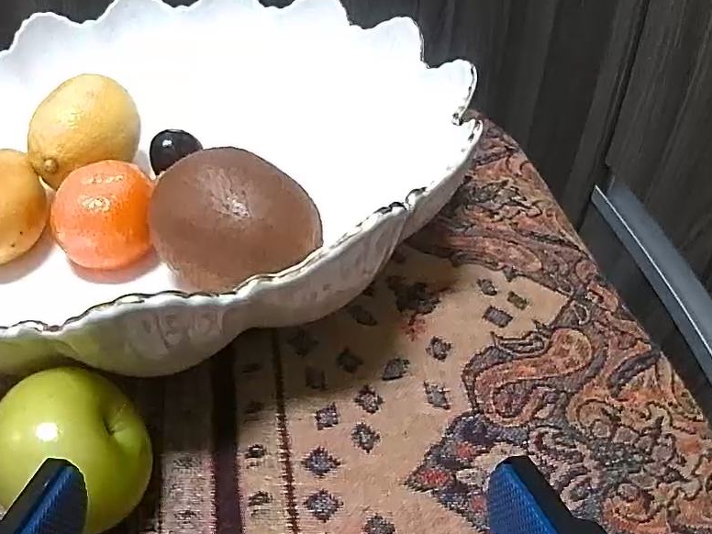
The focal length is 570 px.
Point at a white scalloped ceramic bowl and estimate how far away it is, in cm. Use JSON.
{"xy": [340, 103], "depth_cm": 28.0}
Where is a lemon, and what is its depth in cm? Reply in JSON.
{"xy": [85, 123], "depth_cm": 22.4}
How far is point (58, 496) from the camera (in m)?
0.097
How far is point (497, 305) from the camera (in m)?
0.214
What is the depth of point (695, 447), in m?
0.161
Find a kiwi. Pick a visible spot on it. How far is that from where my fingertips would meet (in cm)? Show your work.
Where the fingertips would meet: pixel (290, 462), depth ≈ 12.9 cm
Kiwi: pixel (228, 218), depth ≈ 17.7 cm
Ahead = object depth − fingertip depth = 17.7 − 12.9 = 4.8 cm
Right of the fingertips ≈ -1.9 cm
Down from the fingertips ≈ -6.4 cm
Distance = √(ahead² + right² + down²) = √(4.8² + (-1.9)² + (-6.4)²) = 8.2 cm
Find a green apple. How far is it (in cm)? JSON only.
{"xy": [71, 413], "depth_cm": 13.3}
